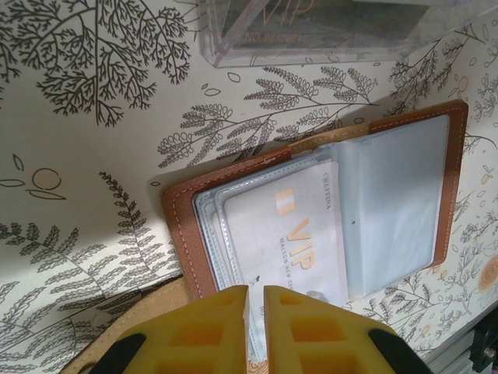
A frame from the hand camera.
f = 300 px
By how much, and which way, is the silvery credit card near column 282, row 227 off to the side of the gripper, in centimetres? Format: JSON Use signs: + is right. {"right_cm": 1.2}
